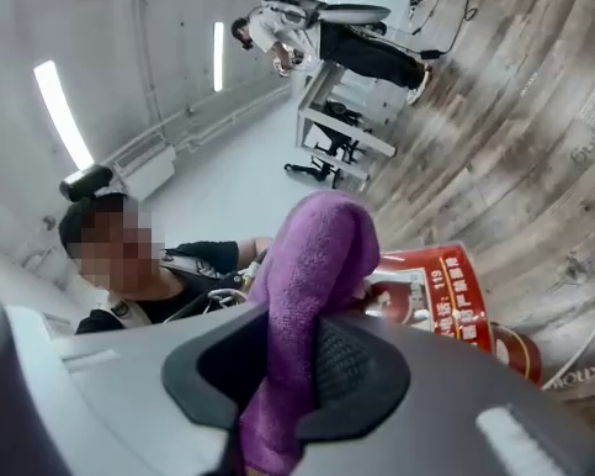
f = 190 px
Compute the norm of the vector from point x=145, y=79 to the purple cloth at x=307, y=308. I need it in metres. ~3.706 m
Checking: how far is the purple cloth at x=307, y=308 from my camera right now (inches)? ~3.7 in
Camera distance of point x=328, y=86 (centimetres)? ~119.0 cm
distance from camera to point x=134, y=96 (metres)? ~1.767 m
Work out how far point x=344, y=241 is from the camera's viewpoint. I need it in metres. ~0.100 m
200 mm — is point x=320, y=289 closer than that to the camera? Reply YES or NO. YES
